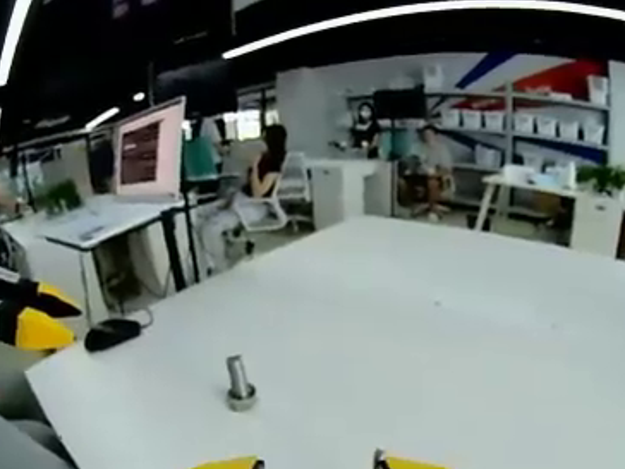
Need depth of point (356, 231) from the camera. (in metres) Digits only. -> 1.146
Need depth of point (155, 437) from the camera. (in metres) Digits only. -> 0.333
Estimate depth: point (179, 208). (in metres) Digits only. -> 0.778
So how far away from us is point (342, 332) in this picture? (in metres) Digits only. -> 0.549
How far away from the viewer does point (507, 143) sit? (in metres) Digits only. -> 4.410
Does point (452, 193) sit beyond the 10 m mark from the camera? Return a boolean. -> false
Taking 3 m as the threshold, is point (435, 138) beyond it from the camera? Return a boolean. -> true
